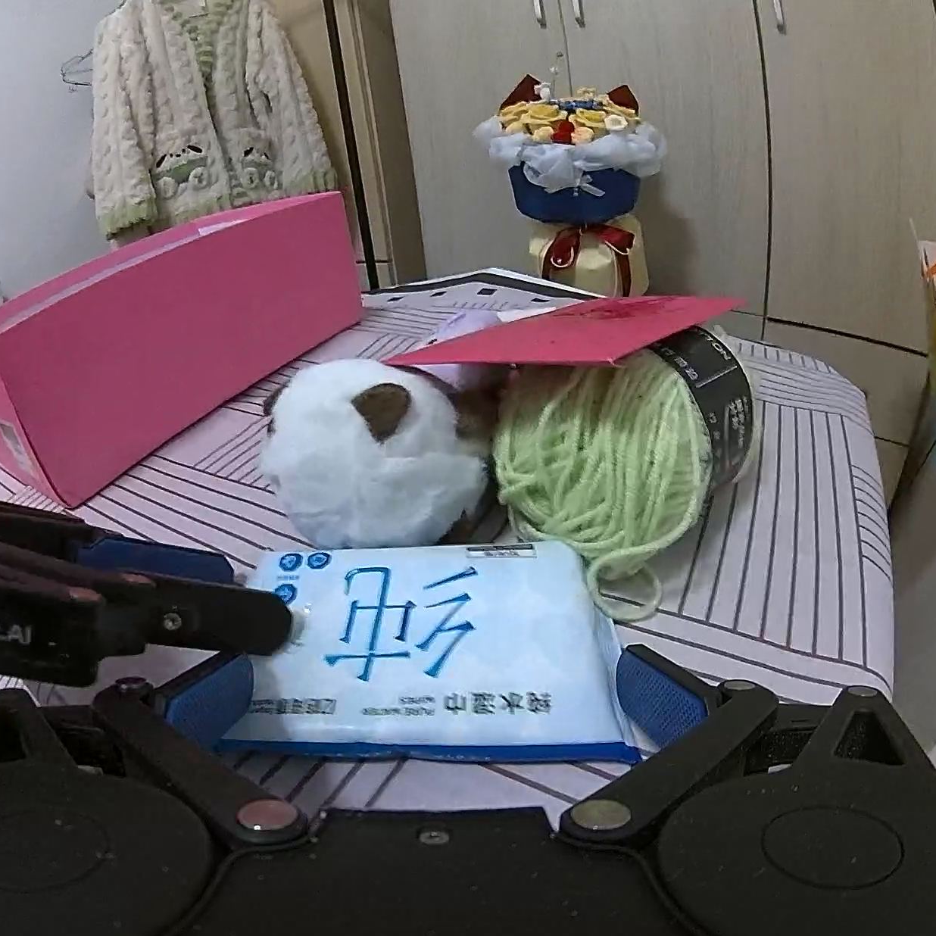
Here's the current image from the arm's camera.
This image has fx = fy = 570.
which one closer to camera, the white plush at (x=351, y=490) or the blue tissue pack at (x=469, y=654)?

the blue tissue pack

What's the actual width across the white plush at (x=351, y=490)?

approximately 79 millimetres

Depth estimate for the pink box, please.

approximately 265 millimetres

